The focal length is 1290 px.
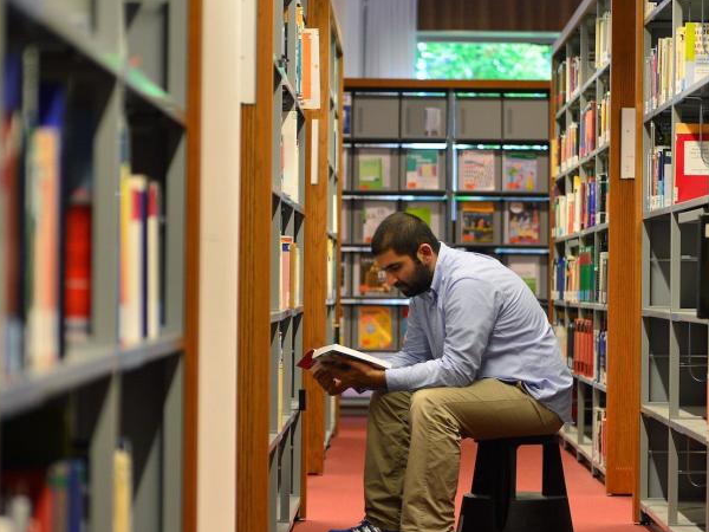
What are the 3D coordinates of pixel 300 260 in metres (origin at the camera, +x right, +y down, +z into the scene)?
(-0.22, -0.02, 5.25)

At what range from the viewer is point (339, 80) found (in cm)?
811

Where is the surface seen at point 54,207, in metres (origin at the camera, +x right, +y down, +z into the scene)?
(-0.35, -0.07, 1.50)

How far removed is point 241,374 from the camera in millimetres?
3490

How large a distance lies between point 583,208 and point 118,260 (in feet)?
19.5

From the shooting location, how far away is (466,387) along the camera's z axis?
4471 mm

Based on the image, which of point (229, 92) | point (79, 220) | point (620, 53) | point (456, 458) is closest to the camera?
point (79, 220)

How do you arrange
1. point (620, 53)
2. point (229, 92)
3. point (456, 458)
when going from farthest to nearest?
point (620, 53) > point (456, 458) > point (229, 92)

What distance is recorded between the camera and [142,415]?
92.8 inches

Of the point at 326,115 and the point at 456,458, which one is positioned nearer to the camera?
the point at 456,458

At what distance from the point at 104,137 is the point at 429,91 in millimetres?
8276

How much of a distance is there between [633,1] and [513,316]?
2188 millimetres

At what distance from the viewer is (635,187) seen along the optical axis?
5.53 m

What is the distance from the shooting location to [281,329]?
14.8 ft

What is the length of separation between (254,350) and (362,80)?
654 centimetres

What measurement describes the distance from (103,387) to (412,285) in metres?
3.07

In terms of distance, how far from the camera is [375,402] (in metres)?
4.67

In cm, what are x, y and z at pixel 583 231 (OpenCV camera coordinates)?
(131, -20, 740)

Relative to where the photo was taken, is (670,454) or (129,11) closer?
(129,11)

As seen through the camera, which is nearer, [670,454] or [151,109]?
[151,109]

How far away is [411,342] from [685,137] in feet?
4.11

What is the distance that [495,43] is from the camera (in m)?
12.8

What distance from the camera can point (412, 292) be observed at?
4.77m
